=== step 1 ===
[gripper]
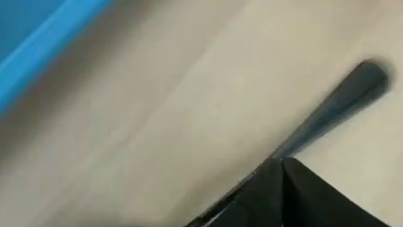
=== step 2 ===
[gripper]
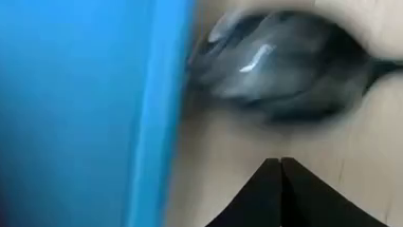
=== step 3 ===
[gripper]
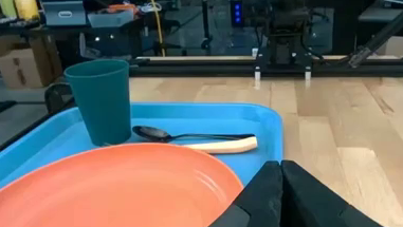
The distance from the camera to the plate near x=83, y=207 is 37.5cm.
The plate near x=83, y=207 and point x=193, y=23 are 340.4cm apart.
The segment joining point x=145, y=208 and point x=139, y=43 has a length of 194.4cm.
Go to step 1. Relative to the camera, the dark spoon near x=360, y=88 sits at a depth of 15.1cm.
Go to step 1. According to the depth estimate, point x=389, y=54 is 15.9cm from the camera.
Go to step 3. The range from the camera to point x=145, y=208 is 36.5cm.
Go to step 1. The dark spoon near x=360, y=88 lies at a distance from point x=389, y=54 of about 2.8cm.
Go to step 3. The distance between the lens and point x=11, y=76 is 307.8cm.
